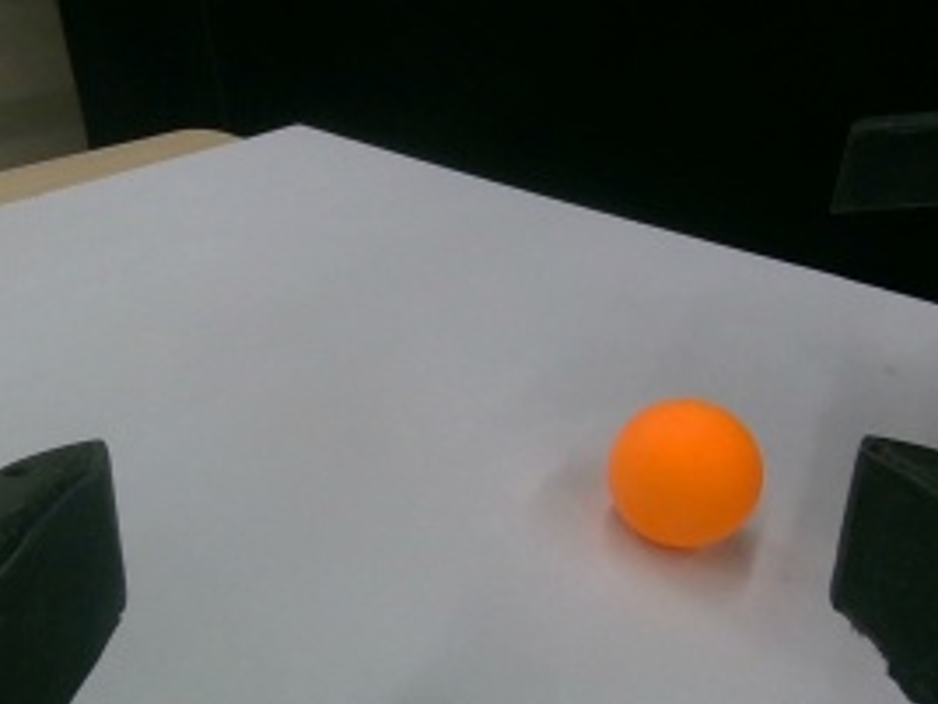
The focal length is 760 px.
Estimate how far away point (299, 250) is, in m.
0.355
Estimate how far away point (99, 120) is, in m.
1.175
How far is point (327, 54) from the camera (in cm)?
102.7
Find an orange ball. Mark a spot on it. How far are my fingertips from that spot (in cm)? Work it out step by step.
Where the fingertips would meet: pixel (464, 471), depth ≈ 11.4 cm
Orange ball: pixel (684, 453), depth ≈ 19.2 cm
Ahead = object depth - fingertip depth = 19.2 - 11.4 = 7.8 cm
Right of the fingertips ≈ 6.2 cm
Down from the fingertips ≈ 0.1 cm
Straight-line distance = √(ahead² + right² + down²) = √(7.8² + 6.2² + 0.1²) = 10.0 cm
